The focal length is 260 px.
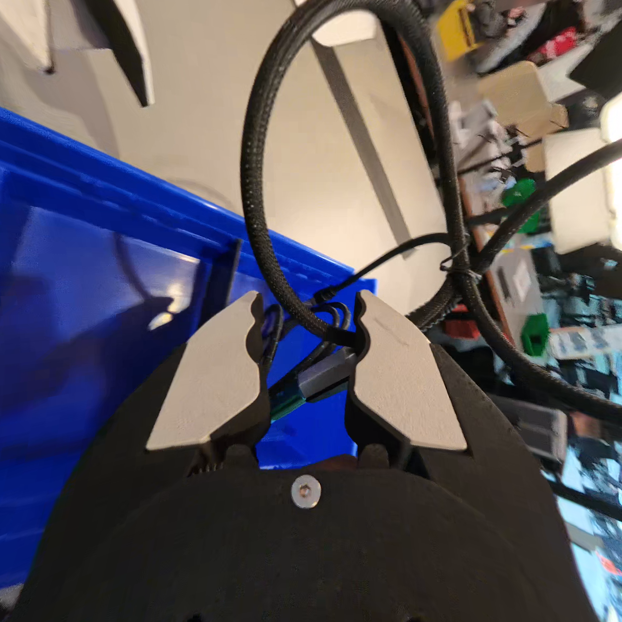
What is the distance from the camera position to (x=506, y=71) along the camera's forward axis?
3.887 feet

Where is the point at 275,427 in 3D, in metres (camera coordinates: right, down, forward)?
(-0.041, 0.134, 0.301)

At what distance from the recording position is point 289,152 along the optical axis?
333mm

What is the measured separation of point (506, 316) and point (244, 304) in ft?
7.142

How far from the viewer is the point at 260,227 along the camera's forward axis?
90 mm

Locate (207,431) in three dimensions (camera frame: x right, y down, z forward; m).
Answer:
(-0.026, 0.030, 0.064)

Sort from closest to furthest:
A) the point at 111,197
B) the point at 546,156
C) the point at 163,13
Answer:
the point at 111,197
the point at 163,13
the point at 546,156

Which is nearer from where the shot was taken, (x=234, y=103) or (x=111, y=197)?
(x=111, y=197)

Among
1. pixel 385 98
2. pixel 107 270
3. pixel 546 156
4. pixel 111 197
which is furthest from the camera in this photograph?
pixel 385 98

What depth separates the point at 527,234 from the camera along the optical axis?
1.887 meters

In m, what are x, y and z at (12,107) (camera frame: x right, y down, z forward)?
(-0.219, -0.149, 0.191)

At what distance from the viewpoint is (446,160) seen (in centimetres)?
11.4

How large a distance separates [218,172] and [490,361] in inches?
93.54

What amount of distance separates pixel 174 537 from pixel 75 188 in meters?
0.214

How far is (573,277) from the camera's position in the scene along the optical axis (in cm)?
357.4

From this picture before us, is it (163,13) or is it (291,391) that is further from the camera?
(163,13)

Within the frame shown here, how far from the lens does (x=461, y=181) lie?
146.1 cm

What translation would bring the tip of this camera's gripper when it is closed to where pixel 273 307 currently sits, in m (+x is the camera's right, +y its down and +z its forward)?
(-0.028, 0.006, 0.059)

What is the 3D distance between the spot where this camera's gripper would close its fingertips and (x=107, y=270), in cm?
19.0

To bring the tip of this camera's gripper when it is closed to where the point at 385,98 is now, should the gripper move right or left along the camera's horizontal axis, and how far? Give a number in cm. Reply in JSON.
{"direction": "right", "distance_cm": 13.0}

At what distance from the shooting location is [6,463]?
18.5 cm

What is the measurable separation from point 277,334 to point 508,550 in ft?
0.482

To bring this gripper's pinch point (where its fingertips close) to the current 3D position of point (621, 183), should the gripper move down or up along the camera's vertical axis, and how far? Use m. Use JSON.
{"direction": "up", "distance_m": 0.173}

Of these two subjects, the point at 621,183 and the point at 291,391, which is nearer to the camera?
the point at 291,391

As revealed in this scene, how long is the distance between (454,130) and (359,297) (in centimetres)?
185.3

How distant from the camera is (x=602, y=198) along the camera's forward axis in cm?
39.7

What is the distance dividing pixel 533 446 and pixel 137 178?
6.098 feet
